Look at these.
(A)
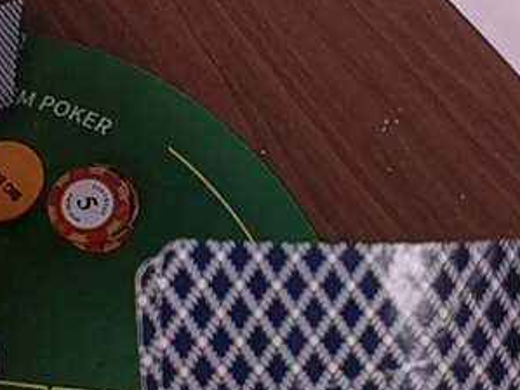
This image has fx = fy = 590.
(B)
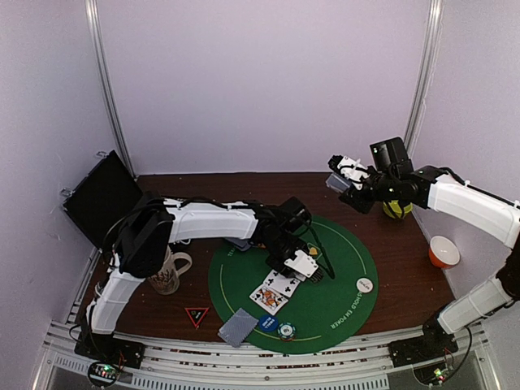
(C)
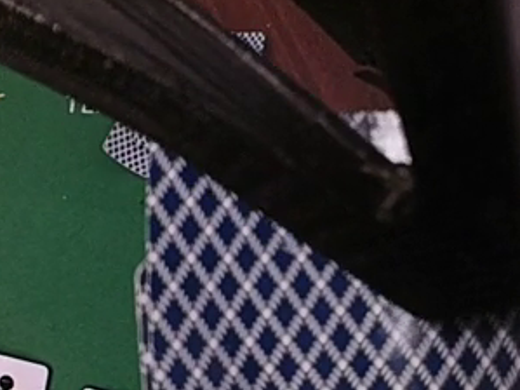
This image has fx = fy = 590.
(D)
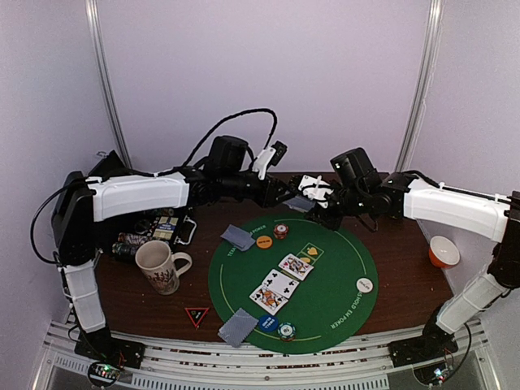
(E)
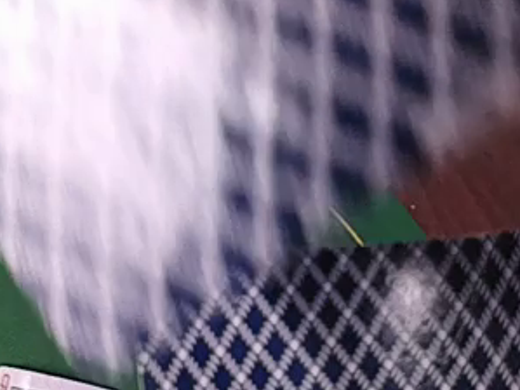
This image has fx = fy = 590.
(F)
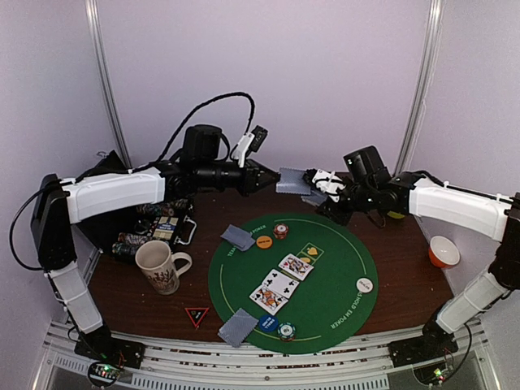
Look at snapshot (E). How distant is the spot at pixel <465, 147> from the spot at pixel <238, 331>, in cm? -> About 32.4 cm apart.
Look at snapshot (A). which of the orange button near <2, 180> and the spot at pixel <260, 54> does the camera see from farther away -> The spot at pixel <260, 54> is further away.
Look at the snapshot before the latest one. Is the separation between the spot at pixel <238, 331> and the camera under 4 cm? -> nope
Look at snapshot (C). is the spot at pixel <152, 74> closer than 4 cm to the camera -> nope
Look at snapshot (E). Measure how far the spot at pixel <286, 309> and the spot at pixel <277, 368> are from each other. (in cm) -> Close to 0.6 cm.
